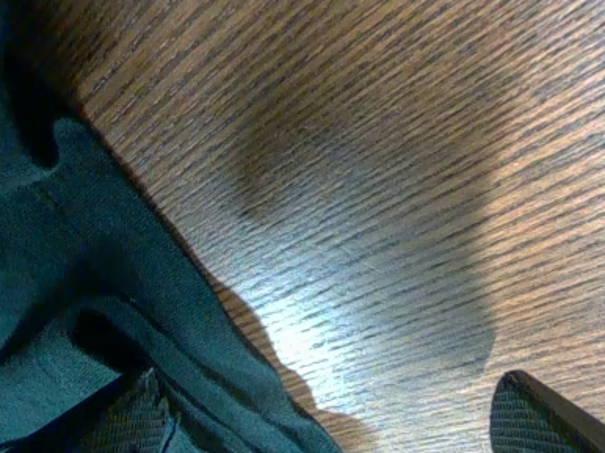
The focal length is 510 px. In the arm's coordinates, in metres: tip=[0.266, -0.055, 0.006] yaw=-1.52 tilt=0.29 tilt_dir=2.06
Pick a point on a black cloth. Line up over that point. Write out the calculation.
Black cloth: at (2, 242)
Where the gripper would land: (346, 331)
Offset right in the image ≈ -0.079 m
Offset up in the image ≈ 0.013 m
Image right, in the arm's axes = (cos(yaw), sin(yaw)) = (cos(-1.52), sin(-1.52)) = (0.051, -0.999)
Image up, in the arm's axes = (-sin(yaw), cos(yaw)) = (0.999, 0.051)
Move = offset right × image right + offset up × image up = -0.079 × (0.051, -0.999) + 0.013 × (0.999, 0.051) = (0.009, 0.080) m
Target = tip + move = (0.266, -0.055) + (0.009, 0.080) = (0.275, 0.025) m
Length of the move = √(0.009² + 0.080²) = 0.081 m
Lined up before the move (within 0.02 m)? 0.081 ≥ 0.02, so no
